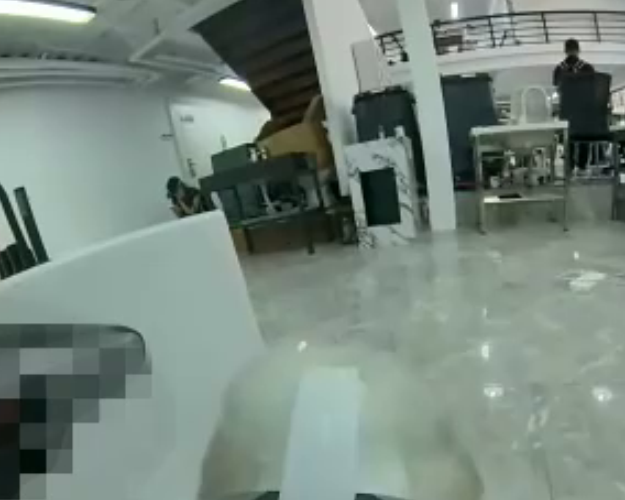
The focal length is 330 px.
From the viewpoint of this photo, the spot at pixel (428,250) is 2.2 m away.
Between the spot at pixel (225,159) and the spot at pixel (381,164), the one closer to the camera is the spot at pixel (381,164).
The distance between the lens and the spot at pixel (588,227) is 2.2 m.
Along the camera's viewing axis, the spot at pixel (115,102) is 4.1 m out.
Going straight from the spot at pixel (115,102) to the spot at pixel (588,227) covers 5.3 m.
